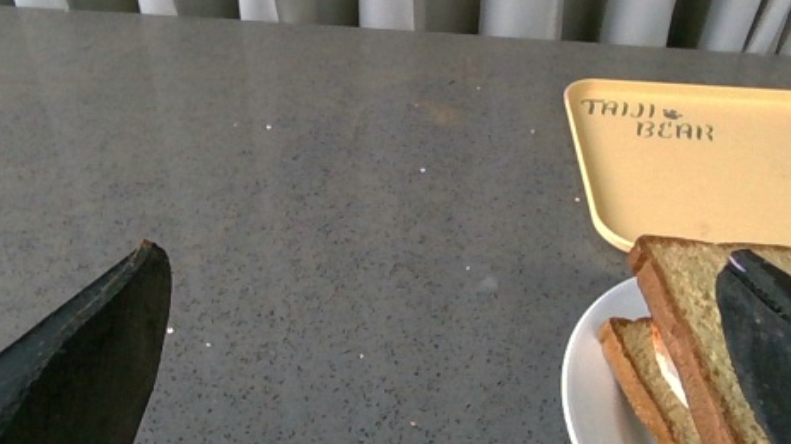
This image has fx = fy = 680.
1. What is the depth gap between the gripper fingertips and the plate at (600,405), along the approach direction only? In centimetres, please. Number only.
13.4
2. In which direction and by how much should the end effector translate sideways to align with the plate at (600,405)? In centimetres, please. Number only. Positive means right.
+9.7
